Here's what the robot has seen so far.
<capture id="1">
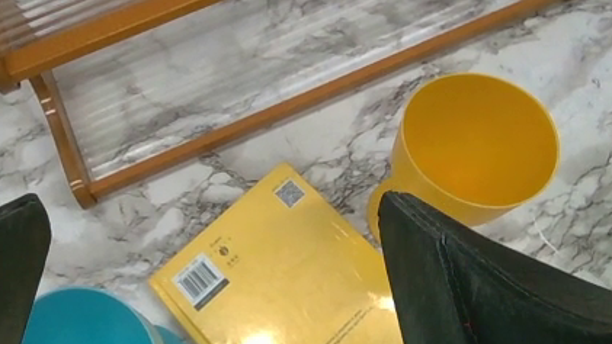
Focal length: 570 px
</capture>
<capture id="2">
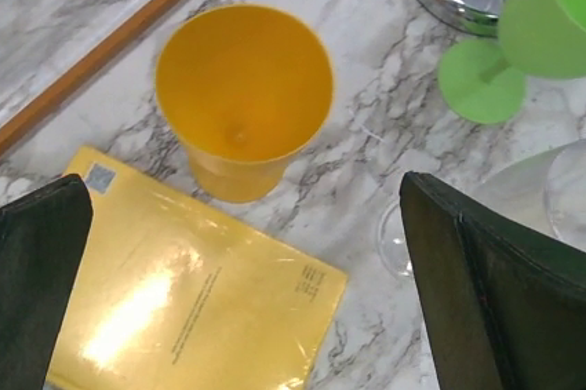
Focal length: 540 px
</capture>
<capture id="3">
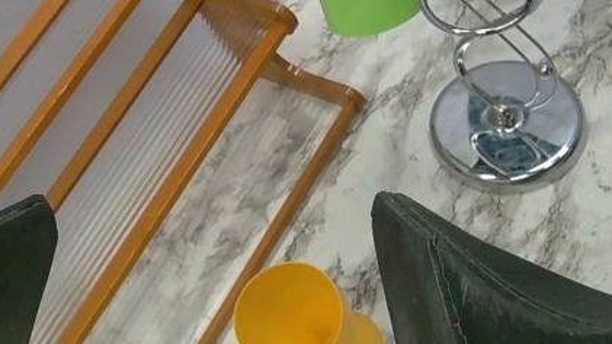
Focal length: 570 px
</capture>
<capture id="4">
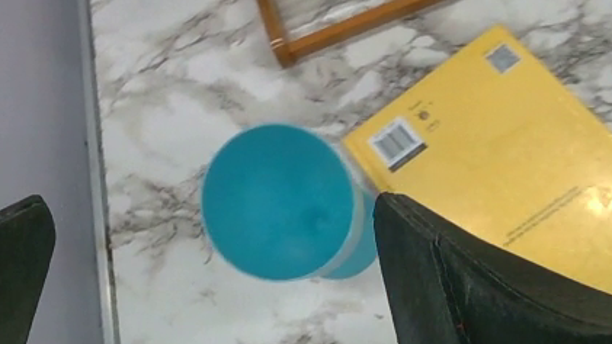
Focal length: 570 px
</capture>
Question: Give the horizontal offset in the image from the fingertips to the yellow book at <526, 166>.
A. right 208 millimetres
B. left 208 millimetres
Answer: A

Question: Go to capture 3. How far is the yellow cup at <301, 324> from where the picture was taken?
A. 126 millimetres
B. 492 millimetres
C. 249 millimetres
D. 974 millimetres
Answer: B

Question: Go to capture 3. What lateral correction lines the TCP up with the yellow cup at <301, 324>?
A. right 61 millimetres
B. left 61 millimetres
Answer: A

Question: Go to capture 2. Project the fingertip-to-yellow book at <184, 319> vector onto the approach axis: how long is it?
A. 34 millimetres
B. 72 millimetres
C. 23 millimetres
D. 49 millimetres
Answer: D

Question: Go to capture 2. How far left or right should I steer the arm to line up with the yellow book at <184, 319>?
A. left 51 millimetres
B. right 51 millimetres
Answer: A

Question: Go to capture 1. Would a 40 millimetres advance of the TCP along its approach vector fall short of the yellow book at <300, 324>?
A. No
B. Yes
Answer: B

